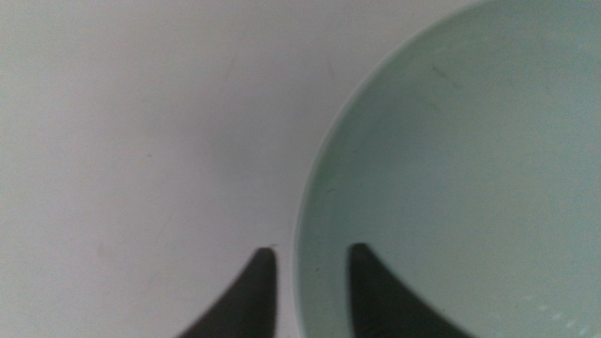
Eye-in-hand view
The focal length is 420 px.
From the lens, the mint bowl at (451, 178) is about 17 cm away.
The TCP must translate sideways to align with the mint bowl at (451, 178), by 6 cm right.
